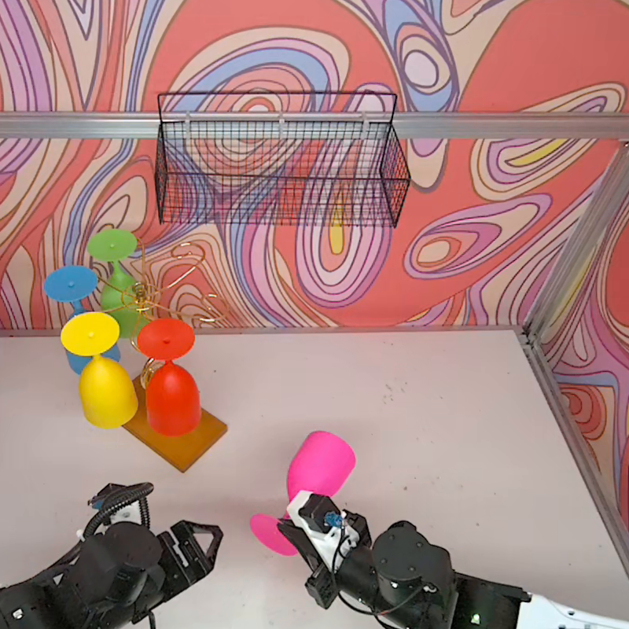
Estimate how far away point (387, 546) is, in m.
0.563
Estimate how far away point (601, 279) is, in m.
1.072
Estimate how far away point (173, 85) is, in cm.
90.6
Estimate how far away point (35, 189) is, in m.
1.027
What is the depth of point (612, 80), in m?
0.906
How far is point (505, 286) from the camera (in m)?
1.217
